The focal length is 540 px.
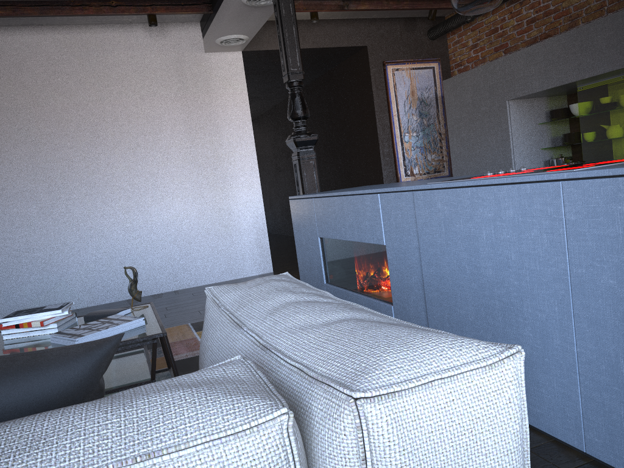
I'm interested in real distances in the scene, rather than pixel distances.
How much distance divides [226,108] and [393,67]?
2068 mm

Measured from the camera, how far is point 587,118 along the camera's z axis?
14.8 feet

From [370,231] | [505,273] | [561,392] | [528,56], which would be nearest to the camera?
[561,392]

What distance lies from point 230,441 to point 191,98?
542 centimetres

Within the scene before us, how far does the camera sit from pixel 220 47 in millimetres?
5543

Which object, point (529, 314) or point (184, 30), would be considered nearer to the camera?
point (529, 314)

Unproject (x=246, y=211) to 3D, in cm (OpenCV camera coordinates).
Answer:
(-71, -28, 589)

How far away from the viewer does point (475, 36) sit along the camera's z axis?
620 cm

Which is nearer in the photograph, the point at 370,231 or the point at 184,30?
the point at 370,231

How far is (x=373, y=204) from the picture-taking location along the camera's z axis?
8.59ft

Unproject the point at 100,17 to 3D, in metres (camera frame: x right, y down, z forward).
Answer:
(-2.00, -2.08, 5.12)

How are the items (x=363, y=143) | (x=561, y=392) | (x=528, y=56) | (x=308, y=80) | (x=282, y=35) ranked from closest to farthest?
(x=561, y=392), (x=282, y=35), (x=528, y=56), (x=363, y=143), (x=308, y=80)

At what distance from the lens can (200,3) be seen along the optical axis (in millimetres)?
4978

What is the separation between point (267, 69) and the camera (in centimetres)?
682

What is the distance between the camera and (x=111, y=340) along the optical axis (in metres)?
0.90

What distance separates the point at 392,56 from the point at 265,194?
214 inches

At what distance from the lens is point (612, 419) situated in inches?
58.3

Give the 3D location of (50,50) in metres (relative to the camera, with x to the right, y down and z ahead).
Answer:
(-2.50, -1.79, 5.16)

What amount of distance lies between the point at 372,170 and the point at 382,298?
163 inches

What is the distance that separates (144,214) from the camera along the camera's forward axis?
5.52 metres

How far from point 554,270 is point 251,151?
4.62 meters

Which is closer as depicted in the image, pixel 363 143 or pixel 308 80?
pixel 363 143

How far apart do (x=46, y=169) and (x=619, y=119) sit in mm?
5064
